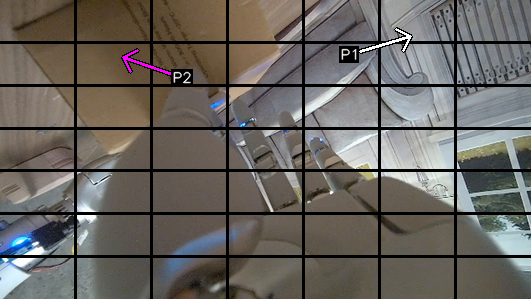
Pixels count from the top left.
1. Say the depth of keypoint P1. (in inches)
I'd say 16.6 in.
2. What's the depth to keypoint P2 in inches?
About 5.2 in.
